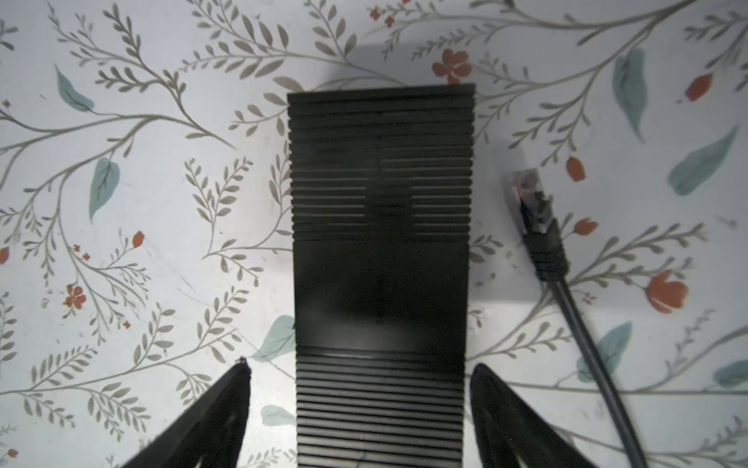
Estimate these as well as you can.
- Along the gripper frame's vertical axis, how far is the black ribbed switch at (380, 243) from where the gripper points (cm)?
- Up by 3.9 centimetres.
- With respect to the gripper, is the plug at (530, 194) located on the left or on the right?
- Right.
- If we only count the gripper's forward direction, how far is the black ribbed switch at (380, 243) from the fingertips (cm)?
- About 2.4 centimetres.
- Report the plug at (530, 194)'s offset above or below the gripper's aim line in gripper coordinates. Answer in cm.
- Up by 5.3 centimetres.
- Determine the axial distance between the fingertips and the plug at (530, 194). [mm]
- About 32 millimetres.
